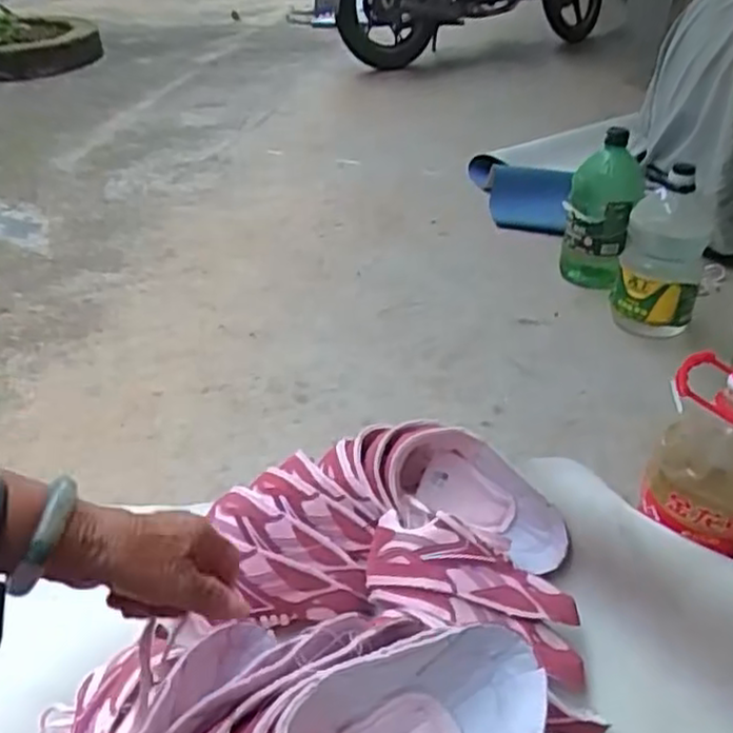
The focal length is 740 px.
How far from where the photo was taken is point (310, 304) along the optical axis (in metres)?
1.656

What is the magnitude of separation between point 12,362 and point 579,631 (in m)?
1.136

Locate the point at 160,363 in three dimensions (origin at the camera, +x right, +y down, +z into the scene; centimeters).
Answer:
(-39.4, -0.5, 142.1)

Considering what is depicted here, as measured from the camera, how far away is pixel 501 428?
1295 mm

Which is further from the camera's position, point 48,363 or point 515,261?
point 515,261

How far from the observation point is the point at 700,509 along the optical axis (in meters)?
0.834

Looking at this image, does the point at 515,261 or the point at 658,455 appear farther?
the point at 515,261

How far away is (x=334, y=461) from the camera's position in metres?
1.020

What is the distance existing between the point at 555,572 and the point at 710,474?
0.228 metres

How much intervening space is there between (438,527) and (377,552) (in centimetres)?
7.7

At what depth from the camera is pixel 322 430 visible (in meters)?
1.328

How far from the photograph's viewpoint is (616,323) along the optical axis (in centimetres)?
155.6

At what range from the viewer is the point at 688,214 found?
1.427 meters

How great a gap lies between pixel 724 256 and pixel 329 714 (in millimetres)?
1617

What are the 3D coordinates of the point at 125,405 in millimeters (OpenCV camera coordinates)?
(-441, 72, 1362)

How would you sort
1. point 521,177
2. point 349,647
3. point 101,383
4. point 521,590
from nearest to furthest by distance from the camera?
point 349,647, point 521,590, point 101,383, point 521,177

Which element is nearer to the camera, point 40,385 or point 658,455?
point 658,455

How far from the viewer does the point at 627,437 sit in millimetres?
1237

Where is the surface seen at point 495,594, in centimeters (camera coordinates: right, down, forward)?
(14.5, 25.6, 83.5)

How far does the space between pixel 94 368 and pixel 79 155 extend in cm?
113.3

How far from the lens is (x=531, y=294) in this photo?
1.656 metres

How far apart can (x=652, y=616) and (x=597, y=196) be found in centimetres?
110.7

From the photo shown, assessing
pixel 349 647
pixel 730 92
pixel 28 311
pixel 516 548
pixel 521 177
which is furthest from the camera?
pixel 521 177
